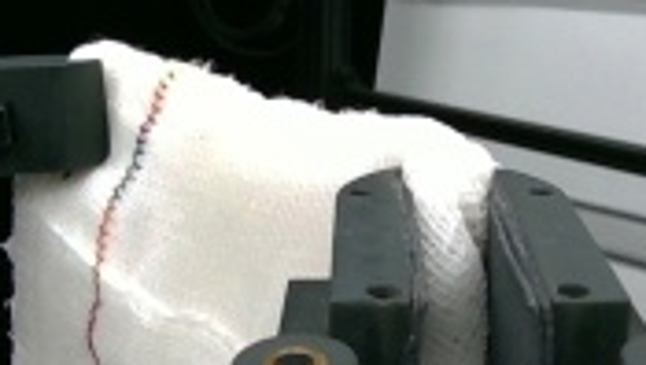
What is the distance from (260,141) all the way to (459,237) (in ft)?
0.217

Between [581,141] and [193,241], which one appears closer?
[193,241]

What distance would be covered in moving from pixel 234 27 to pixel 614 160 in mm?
802

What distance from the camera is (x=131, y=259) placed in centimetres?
17.6

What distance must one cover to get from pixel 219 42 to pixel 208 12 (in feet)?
0.200

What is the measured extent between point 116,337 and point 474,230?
0.102 m

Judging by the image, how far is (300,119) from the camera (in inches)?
6.19

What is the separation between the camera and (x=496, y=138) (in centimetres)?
133.0

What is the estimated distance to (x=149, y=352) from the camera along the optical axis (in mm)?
173

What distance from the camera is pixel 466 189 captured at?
0.107m

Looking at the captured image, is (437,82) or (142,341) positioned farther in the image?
(437,82)

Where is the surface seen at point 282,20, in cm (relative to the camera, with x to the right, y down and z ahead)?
(-7.9, -33.0, 164.4)

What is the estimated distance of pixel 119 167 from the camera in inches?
7.10

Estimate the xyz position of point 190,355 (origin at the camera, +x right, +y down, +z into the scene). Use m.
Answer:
(-0.027, 0.036, 0.167)

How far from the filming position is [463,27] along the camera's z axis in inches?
66.53

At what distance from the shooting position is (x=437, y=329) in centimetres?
10.3

